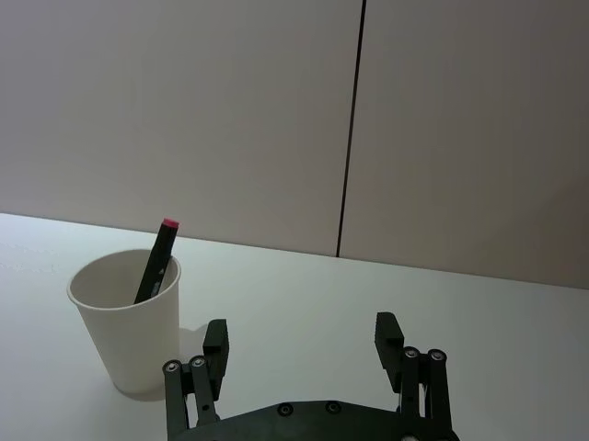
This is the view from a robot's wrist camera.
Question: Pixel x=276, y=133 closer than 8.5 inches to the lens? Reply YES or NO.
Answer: NO.

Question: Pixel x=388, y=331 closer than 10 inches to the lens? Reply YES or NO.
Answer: YES.

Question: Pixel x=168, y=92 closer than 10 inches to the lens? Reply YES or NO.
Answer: NO.

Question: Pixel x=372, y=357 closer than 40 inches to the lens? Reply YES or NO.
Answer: YES.

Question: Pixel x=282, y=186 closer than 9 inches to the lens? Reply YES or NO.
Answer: NO.

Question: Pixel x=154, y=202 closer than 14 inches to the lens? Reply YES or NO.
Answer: NO.

